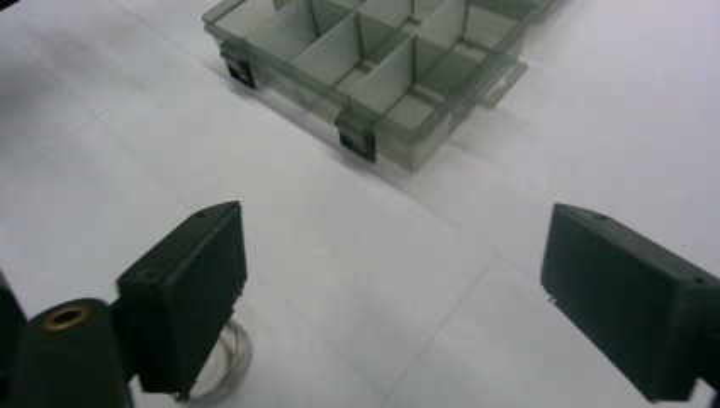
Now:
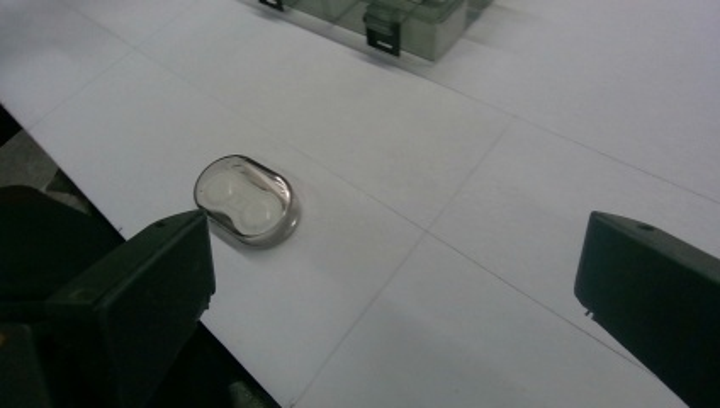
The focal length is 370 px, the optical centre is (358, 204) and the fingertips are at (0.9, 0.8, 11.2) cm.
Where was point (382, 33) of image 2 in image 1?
[356, 142]
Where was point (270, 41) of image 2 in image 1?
[240, 124]
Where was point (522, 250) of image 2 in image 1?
out of view
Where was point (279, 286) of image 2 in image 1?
out of view
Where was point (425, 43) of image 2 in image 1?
[401, 157]
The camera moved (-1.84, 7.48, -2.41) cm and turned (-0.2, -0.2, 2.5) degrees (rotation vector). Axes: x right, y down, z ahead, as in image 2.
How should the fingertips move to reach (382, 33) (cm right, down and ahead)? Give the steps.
Same point in image 1: (356, 142)
Lens distortion: small
Corrected for the turn = (356, 142) rotated by (0.2, 0.2, -2.5) degrees = (355, 141)
Disparity in y = 141 - 33 = 108 px
Pixels from centre = 141 - 204 = -63 px
Depth = (focal length × move down - pixels from centre × move ahead) / disparity = (370 × 7.48 - (-63) × (-2.41)) / 108 = (2767.6 - 151.83) / 108 = 2615.77 / 108 = 24.2 cm
Right of the camera = (x - centre x) × depth / focal length = (382 - 358) × 24.2 / 370 = 1.6 cm
Down from the camera = (y - centre y) × depth / focal length = (33 - 204) × 24.2 / 370 = -11.2 cm
From the fingertips = (right, down, depth) - fingertips = (1.6, -11.2, 24.2) - (0.9, 0.8, 11.2) = (0.7, -12.0, 13.0) cm
Between the fingers? no
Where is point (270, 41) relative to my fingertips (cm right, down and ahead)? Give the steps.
Same point in image 1: (240, 124)
Lens distortion: small
Corrected for the turn = (240, 124) rotated by (0.2, 0.2, -2.5) degrees = (238, 128)
Disparity in y = 128 - 41 = 87 px
Pixels from centre = 128 - 204 = -76 px
Depth = (focal length × move down - pixels from centre × move ahead) / disparity = (370 × 7.48 - (-76) × (-2.41)) / 87 = (2767.6 - 183.16) / 87 = 2584.44 / 87 = 29.7 cm
Right of the camera = (x - centre x) × depth / focal length = (270 - 358) × 29.7 / 370 = -7.1 cm
Down from the camera = (y - centre y) × depth / focal length = (41 - 204) × 29.7 / 370 = -13.1 cm
From the fingertips = (right, down, depth) - fingertips = (-7.1, -13.1, 29.7) - (0.9, 0.8, 11.2) = (-8.0, -13.9, 18.5) cm
Between the fingers? no
